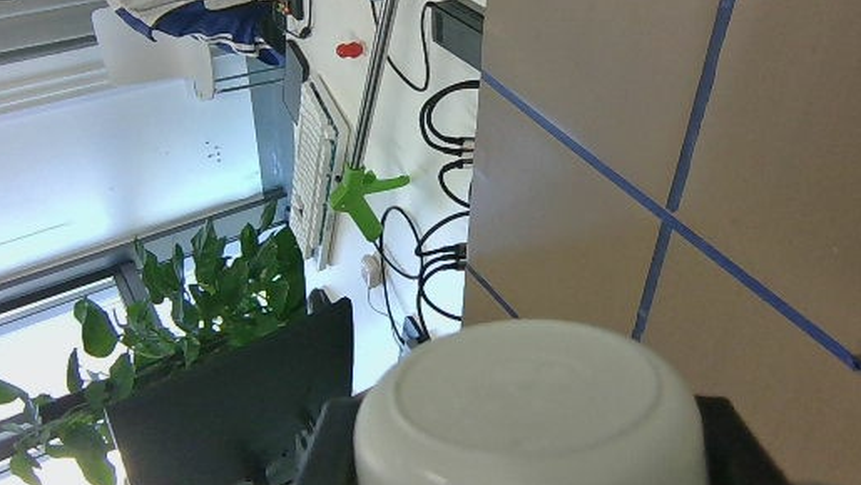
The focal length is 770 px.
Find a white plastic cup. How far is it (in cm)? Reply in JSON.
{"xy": [522, 439], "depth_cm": 11.5}
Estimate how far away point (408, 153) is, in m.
1.058
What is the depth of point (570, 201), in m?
0.655
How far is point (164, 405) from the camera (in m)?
0.922
